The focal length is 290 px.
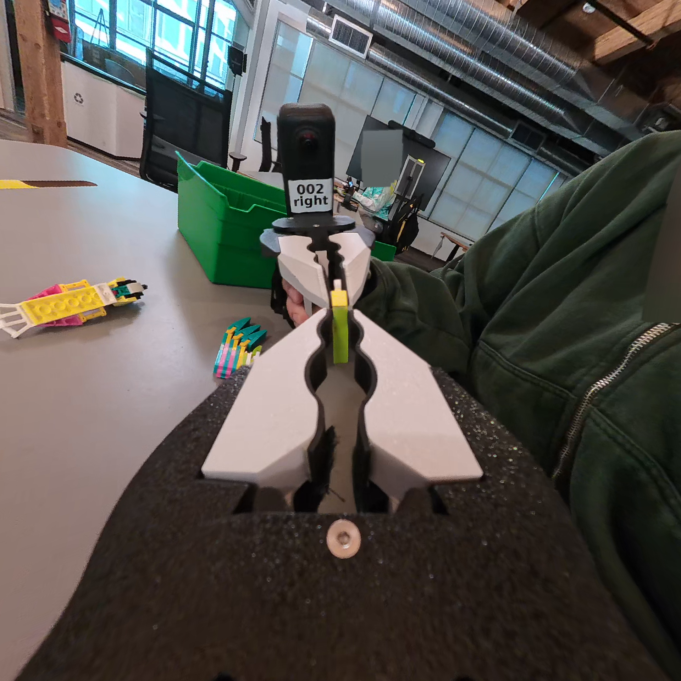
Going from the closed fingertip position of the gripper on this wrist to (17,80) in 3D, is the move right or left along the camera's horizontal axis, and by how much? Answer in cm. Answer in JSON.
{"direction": "left", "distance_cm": 382.0}

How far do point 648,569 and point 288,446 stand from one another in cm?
25.1

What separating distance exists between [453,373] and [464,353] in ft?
0.101

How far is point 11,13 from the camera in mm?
3093

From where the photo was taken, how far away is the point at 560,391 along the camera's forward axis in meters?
0.238

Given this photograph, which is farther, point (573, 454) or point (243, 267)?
point (243, 267)

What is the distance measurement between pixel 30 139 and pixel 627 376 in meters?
4.099

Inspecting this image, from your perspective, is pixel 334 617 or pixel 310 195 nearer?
pixel 334 617

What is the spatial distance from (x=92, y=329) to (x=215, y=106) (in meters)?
1.993

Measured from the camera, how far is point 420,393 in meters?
0.085

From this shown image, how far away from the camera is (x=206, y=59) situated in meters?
4.235

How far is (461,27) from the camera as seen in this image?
3.435 meters

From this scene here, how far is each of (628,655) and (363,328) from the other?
3.74 inches

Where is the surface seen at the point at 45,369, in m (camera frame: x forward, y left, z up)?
(0.173, 0.178, -0.017)

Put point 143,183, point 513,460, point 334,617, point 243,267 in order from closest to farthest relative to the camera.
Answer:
1. point 334,617
2. point 513,460
3. point 243,267
4. point 143,183

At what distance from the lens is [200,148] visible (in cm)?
176.9

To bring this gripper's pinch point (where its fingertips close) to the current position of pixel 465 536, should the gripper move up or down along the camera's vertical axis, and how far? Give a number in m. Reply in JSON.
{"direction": "down", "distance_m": 0.049}

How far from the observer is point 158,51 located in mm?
4200

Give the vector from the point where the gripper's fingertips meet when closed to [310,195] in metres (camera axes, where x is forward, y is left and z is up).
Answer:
(0.109, 0.028, 0.117)

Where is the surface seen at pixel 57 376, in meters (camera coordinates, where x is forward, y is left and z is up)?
(0.172, 0.170, -0.021)

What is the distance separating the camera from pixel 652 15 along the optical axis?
280.0 centimetres

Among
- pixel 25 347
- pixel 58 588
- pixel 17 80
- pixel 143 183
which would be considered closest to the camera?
pixel 58 588

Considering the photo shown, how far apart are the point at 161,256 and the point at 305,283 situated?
0.278 meters

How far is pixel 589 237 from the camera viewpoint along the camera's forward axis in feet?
0.920

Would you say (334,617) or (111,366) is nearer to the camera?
(334,617)

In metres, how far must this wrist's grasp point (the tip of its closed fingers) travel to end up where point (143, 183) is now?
0.656

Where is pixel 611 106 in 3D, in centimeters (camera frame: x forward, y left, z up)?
(358.1, -339.8, 292.7)
